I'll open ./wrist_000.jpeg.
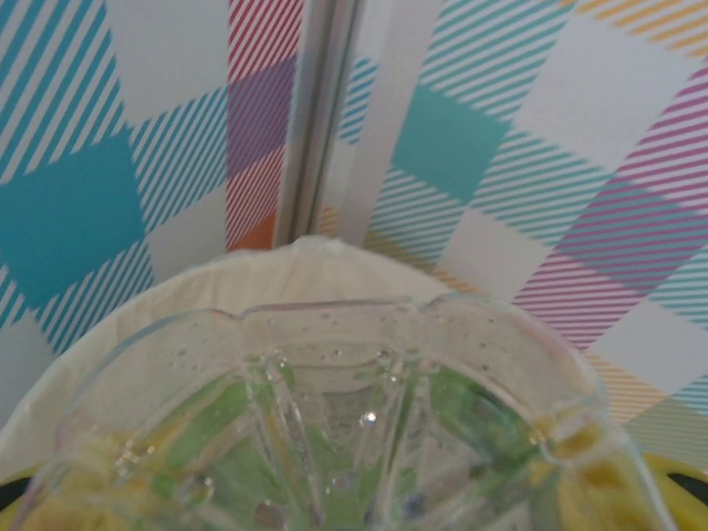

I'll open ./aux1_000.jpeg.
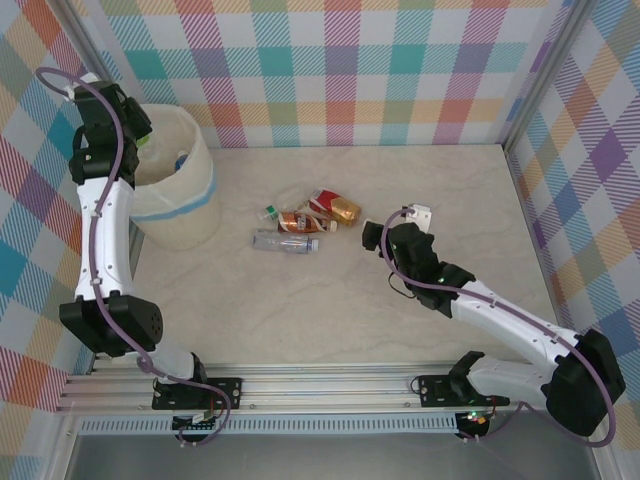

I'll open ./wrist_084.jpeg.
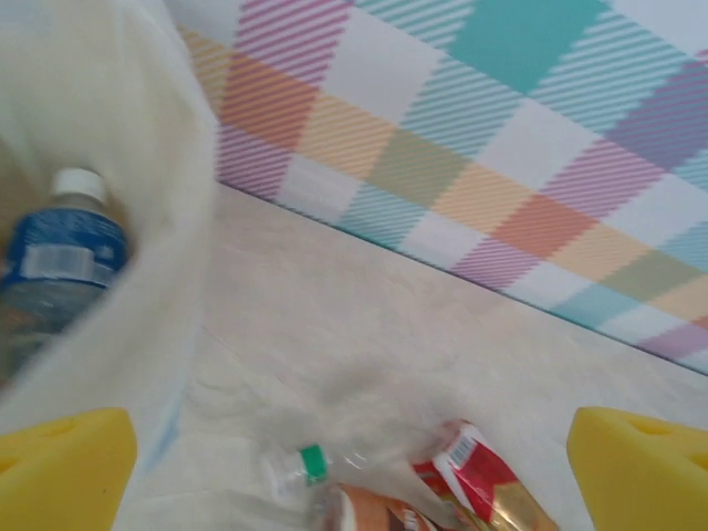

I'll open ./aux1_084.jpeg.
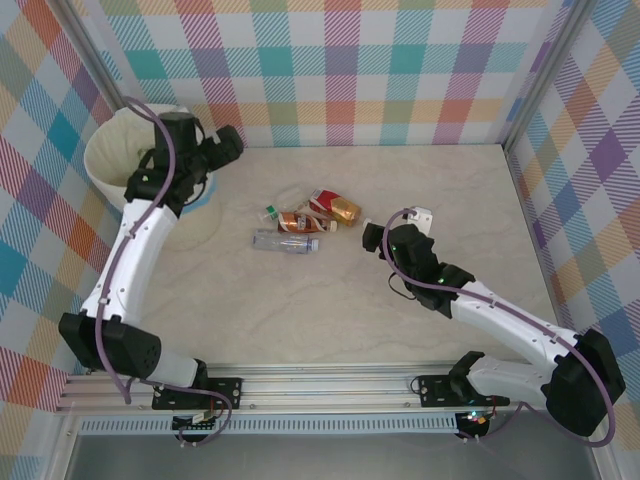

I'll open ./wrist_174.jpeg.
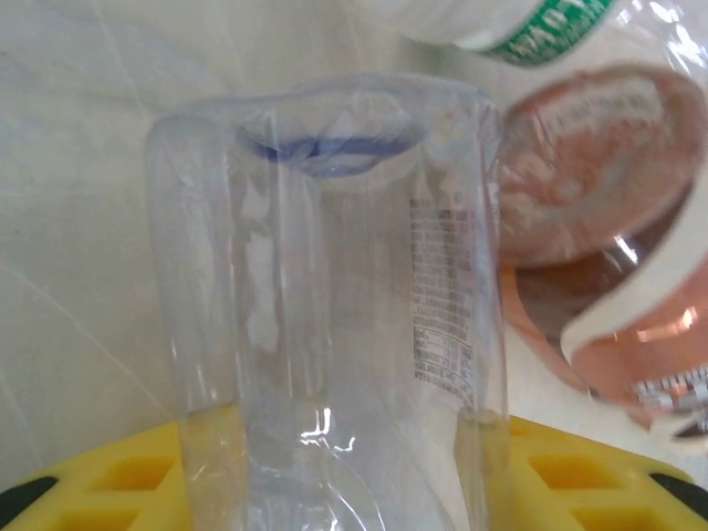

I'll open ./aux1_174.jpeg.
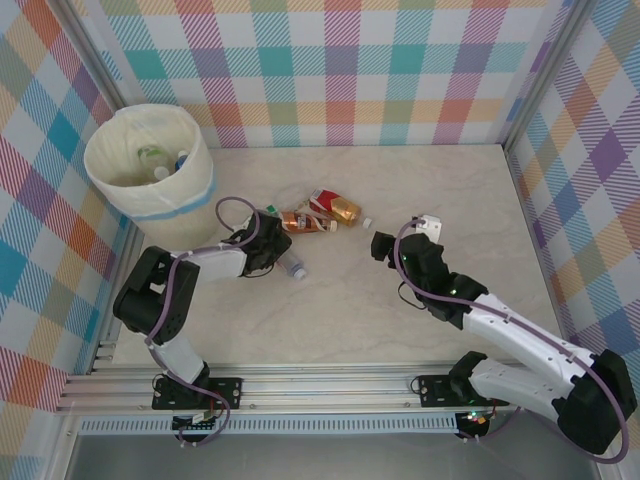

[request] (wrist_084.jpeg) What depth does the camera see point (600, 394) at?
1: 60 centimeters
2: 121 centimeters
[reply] 1: 60 centimeters
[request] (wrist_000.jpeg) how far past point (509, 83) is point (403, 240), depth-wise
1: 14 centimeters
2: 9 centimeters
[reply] 1: 14 centimeters
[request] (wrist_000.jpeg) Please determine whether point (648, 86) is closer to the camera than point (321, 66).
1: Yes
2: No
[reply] 1: Yes
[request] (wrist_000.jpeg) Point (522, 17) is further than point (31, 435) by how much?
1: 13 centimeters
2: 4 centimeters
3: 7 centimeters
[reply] 1: 13 centimeters
